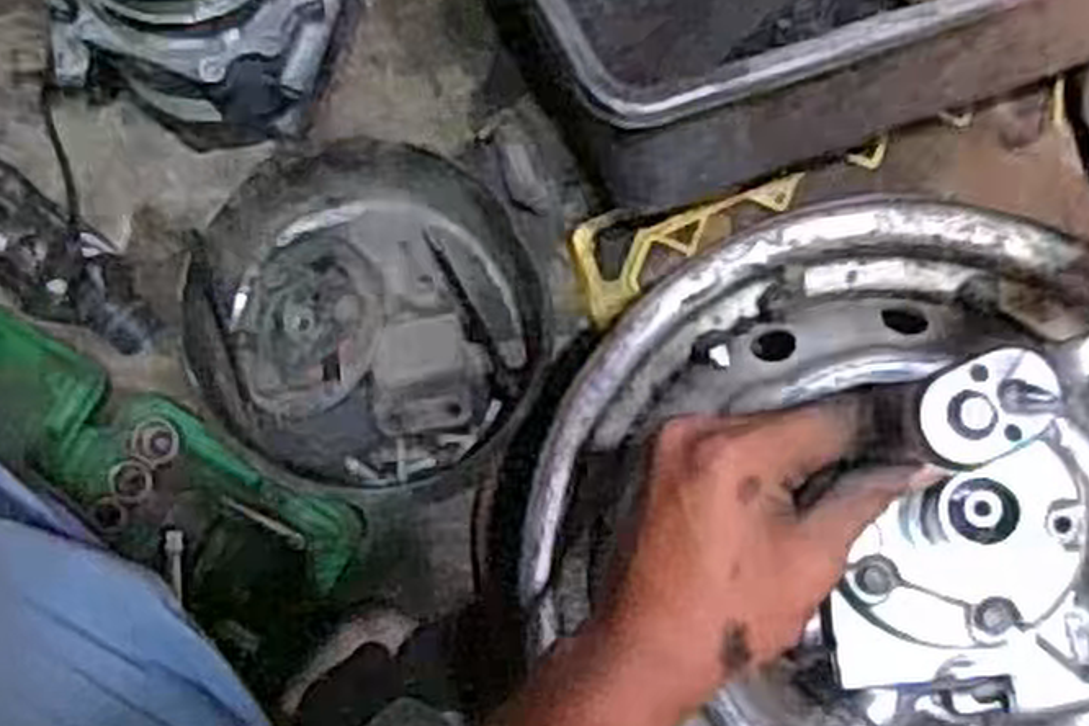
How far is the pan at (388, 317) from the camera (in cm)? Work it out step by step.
Edges: (182, 315), (548, 315)
Real size: about 20.6 cm
Size in pixels = 548 - 182 = 366 px
Focal length: about 1290 px
Distance = focal length * real size / size in pixels = 1290 * 20.6 / 366 = 72.6 cm
